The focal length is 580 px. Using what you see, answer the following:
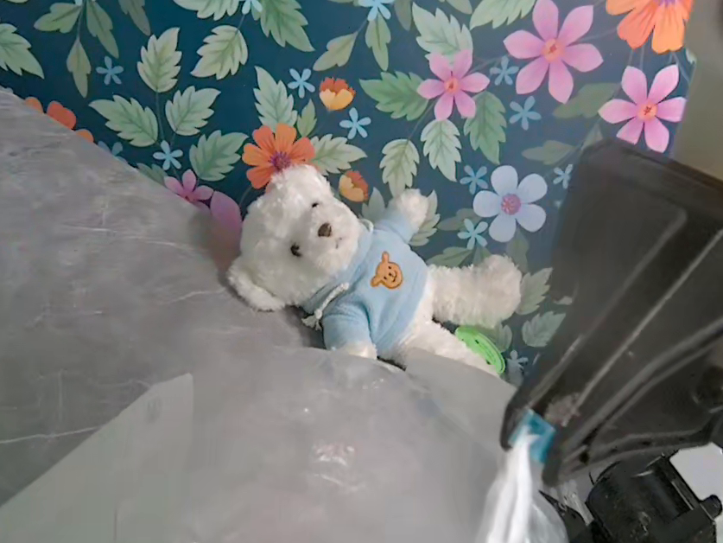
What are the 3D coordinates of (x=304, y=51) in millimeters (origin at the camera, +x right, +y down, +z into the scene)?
(-60, -226, 644)

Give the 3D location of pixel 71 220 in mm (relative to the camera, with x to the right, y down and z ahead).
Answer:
(-256, -42, 546)

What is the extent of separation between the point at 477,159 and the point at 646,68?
0.670 feet

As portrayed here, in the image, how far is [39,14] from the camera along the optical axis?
2.182 feet

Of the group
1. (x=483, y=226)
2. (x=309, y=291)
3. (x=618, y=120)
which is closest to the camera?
(x=309, y=291)

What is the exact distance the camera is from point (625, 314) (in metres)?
0.139

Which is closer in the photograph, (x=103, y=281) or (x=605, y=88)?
(x=103, y=281)

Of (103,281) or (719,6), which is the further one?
(103,281)

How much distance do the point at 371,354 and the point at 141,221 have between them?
25.7 cm

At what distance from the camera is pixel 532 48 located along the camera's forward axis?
61.1 centimetres

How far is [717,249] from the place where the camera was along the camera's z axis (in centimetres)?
14.0

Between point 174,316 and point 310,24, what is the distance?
32.5cm

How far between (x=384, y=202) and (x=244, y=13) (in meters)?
0.248

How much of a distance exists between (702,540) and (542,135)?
16.41 inches

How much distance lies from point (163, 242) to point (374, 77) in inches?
10.93

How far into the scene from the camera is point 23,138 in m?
0.597

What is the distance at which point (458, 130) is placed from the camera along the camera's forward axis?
658 mm

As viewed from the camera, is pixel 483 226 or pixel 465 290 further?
pixel 483 226

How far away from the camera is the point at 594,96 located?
62.2 cm

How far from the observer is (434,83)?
640 mm

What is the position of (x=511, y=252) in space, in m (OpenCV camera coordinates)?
(0.191, -0.023, 0.715)

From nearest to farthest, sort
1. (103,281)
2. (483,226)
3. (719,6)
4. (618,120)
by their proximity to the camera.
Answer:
1. (719,6)
2. (103,281)
3. (618,120)
4. (483,226)

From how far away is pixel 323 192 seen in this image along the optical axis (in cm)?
60.0
